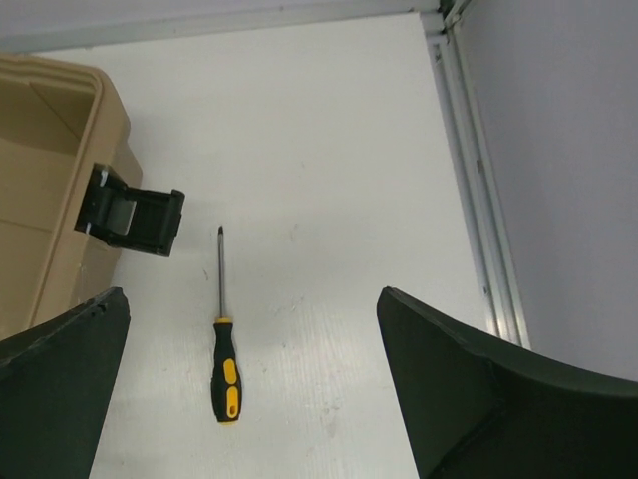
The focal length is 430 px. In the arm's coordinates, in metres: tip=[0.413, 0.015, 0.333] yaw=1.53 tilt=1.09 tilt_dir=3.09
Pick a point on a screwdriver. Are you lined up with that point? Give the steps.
Screwdriver: at (226, 386)
Spot straight below the gripper: (252, 320)
Error right in the picture ≈ -0.025 m
Error up in the picture ≈ -0.063 m
Picture right, in the arm's axes = (cos(yaw), sin(yaw)) = (cos(1.53), sin(1.53)) = (0.041, 0.999)
Picture up, in the arm's axes = (-sin(yaw), cos(yaw)) = (-0.999, 0.041)
Move = error right × picture right + error up × picture up = -0.025 × (0.041, 0.999) + (-0.063) × (-0.999, 0.041) = (0.062, -0.028) m
Target = tip + move = (0.413, 0.015) + (0.062, -0.028) = (0.475, -0.013) m
Length of the move = √(0.062² + (-0.028)²) = 0.068 m
Lined up (within 0.02 m)? 0.068 ≥ 0.02, so no
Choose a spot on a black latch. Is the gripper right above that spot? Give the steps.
Black latch: at (129, 217)
Spot straight below the gripper: (252, 320)
Error right in the picture ≈ -0.097 m
Error up in the picture ≈ 0.077 m
Picture right, in the arm's axes = (cos(yaw), sin(yaw)) = (cos(1.53), sin(1.53)) = (0.041, 0.999)
Picture up, in the arm's axes = (-sin(yaw), cos(yaw)) = (-0.999, 0.041)
Move = error right × picture right + error up × picture up = -0.097 × (0.041, 0.999) + 0.077 × (-0.999, 0.041) = (-0.081, -0.094) m
Target = tip + move = (0.413, 0.015) + (-0.081, -0.094) = (0.332, -0.079) m
Length of the move = √((-0.081)² + (-0.094)²) = 0.124 m
Lined up (within 0.02 m)? 0.124 ≥ 0.02, so no
